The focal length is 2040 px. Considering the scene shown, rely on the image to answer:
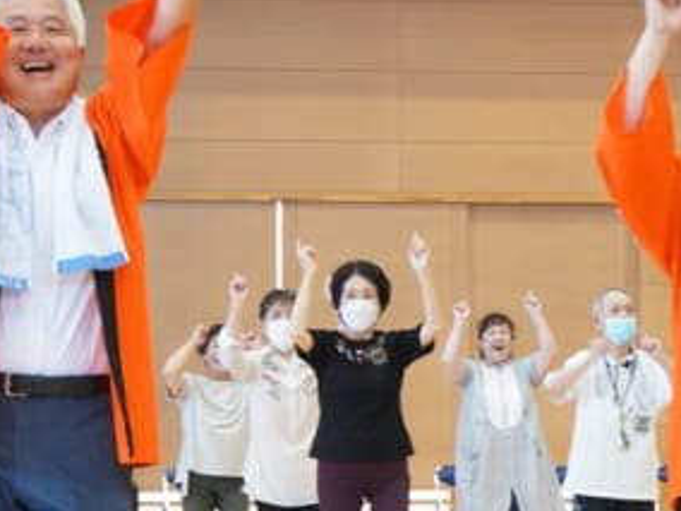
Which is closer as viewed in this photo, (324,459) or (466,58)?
(324,459)

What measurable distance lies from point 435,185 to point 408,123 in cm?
50

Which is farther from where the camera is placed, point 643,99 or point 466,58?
point 466,58

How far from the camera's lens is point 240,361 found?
8.76m

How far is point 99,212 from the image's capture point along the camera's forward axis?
11.9 ft

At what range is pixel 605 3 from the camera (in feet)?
50.3

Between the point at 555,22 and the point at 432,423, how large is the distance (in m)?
3.13

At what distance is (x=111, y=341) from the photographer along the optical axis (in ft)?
11.9

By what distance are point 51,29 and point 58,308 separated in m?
0.53

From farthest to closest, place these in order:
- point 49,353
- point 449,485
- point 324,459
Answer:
point 449,485 > point 324,459 > point 49,353

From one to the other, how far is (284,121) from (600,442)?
19.6 ft

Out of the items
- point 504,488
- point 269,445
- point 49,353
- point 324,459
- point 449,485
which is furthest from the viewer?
point 449,485

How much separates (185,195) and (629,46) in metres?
3.50

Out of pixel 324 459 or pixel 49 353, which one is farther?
pixel 324 459

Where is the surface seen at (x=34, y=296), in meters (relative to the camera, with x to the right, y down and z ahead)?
(-0.55, 0.07, 3.65)

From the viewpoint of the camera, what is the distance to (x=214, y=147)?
15.0 m

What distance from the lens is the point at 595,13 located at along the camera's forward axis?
50.3 ft

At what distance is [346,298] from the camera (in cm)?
766

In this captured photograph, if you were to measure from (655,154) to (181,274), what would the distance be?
437 inches

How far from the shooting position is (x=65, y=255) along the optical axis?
3.61 m

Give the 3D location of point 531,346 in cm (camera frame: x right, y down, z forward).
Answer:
(144, 69, 1542)

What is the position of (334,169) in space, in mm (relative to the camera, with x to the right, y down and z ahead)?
(-44, -639, 15138)

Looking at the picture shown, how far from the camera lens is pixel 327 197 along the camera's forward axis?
1513 cm
